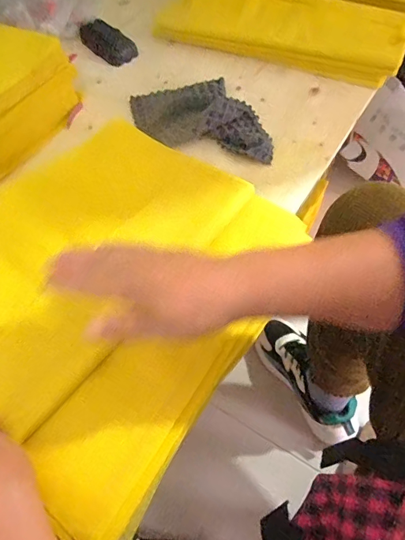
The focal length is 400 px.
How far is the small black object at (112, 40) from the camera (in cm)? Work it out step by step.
Edge pixels: (81, 23), (129, 62)
Actual span ≈ 10.2 cm
Span in the image = √((129 - 81)² + (62 - 23)²) = 62 px
Depth = focal length × actual span / span in the image = 400 × 10.2 / 62 = 65.8 cm
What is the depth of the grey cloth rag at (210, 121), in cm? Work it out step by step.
Edge pixels: (130, 109), (270, 135)
Actual span ≈ 19.2 cm
Span in the image = √((270 - 130)² + (135 - 109)²) = 142 px
Depth = focal length × actual span / span in the image = 400 × 19.2 / 142 = 54.1 cm
